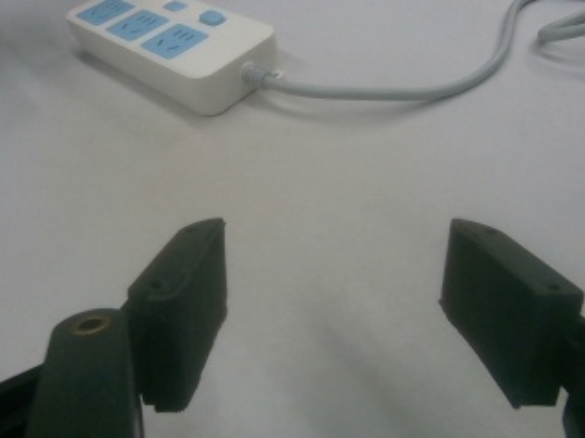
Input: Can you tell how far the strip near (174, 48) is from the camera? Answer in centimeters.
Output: 24.6 cm from the camera.
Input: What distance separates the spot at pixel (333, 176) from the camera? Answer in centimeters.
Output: That's 20.7 cm.
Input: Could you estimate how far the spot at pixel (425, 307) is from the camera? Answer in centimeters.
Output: Roughly 16.0 cm.
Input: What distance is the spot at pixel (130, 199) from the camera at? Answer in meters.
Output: I'd say 0.211 m.
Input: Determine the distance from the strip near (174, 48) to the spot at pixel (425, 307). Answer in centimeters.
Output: Approximately 20.9 cm.
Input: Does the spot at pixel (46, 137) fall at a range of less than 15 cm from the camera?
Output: no
